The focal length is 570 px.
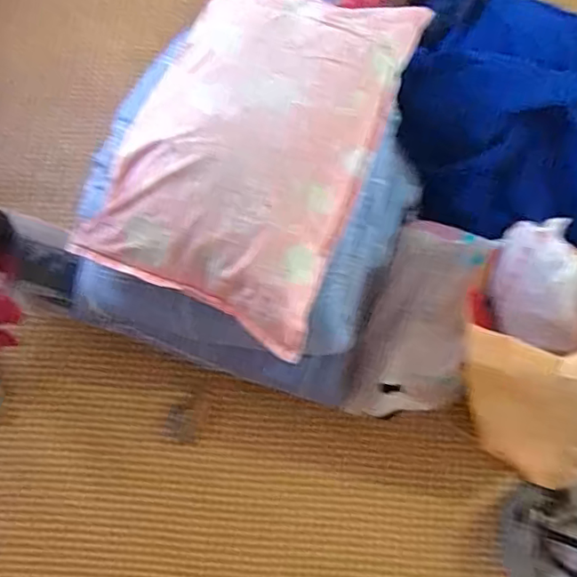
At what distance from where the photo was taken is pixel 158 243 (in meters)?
0.78

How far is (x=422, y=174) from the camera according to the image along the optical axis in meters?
1.02

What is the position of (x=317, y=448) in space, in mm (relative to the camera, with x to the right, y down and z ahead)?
(50, 276, 991)

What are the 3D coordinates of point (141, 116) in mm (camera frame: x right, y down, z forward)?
(-221, -259, 852)

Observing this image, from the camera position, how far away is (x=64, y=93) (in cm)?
117.4

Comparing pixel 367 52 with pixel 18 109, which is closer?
pixel 367 52

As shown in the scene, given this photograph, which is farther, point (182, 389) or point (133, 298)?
point (182, 389)

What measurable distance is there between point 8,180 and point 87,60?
315mm

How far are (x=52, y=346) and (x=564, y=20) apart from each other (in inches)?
41.37

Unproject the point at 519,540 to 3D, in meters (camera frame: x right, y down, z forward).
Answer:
(0.374, 0.408, 0.934)

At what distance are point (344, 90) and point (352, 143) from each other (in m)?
0.08

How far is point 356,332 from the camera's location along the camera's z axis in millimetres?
890

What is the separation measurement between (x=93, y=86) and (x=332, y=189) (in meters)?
0.69

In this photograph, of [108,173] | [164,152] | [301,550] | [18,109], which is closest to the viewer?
[164,152]

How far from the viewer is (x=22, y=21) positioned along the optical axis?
1.21m

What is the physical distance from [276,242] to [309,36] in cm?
30.2

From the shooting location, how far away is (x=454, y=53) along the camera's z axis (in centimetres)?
96.7

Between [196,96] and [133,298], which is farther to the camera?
[133,298]

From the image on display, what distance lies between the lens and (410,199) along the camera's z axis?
101.2 cm

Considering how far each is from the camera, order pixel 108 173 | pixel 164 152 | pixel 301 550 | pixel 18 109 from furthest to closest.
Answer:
pixel 18 109, pixel 301 550, pixel 108 173, pixel 164 152

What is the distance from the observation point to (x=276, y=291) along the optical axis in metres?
0.75

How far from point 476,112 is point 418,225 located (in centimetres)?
21.6

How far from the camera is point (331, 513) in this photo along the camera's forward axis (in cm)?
98.0
